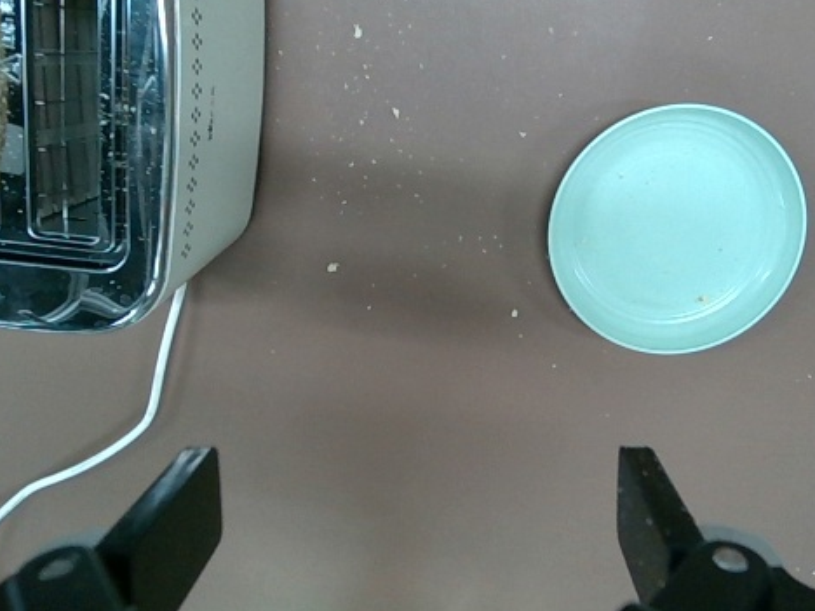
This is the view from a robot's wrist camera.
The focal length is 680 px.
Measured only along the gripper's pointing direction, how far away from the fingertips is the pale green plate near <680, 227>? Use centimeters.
37.0 cm forward.

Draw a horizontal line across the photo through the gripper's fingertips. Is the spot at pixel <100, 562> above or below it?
The spot at pixel <100, 562> appears below the gripper's fingertips in the photo.

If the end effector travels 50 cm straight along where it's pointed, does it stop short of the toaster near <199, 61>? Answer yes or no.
no

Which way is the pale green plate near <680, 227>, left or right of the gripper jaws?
Looks like right.

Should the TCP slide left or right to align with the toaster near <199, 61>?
Left, judging by the image.

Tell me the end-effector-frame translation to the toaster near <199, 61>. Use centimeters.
Go 13.3 cm left, 12.2 cm up and 21.0 cm forward.

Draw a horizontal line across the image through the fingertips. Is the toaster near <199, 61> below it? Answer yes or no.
No.

